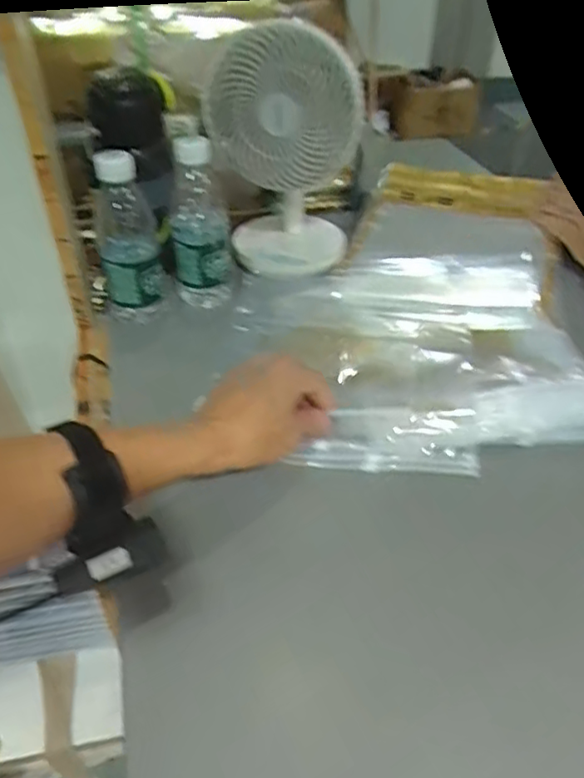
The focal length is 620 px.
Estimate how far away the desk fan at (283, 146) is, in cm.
68.2
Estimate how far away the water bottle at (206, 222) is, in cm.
65.5
